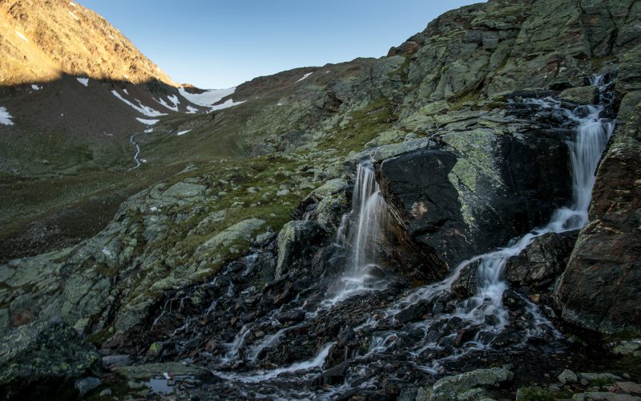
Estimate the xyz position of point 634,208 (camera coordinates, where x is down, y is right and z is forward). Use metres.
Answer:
(0.29, 10.90, 11.95)

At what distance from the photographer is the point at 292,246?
25.4m

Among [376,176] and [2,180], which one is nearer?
[376,176]

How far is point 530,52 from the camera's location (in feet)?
149

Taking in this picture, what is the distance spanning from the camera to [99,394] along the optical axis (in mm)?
10734

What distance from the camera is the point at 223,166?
183 ft

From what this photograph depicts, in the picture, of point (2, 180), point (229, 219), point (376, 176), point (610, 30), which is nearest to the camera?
point (376, 176)

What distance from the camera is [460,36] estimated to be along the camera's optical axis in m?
65.8

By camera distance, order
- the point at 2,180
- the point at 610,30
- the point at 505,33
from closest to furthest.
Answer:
the point at 610,30 < the point at 505,33 < the point at 2,180

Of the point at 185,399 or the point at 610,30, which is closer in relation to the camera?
the point at 185,399

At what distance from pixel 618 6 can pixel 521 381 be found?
5346 centimetres

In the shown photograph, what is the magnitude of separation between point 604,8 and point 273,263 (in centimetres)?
5100

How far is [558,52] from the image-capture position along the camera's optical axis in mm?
40875

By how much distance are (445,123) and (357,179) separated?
770 cm

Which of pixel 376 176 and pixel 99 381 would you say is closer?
pixel 99 381

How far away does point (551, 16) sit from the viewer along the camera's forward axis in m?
48.7

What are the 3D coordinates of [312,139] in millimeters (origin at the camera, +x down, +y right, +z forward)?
(-13681, -1699, 76750)

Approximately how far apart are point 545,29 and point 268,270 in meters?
50.0

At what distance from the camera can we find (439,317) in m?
14.6

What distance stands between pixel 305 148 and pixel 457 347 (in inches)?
2335

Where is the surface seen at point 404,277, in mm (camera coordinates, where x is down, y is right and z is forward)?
(4430, 4847, 19906)

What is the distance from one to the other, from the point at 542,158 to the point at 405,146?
752 centimetres

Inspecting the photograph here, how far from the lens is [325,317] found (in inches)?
703
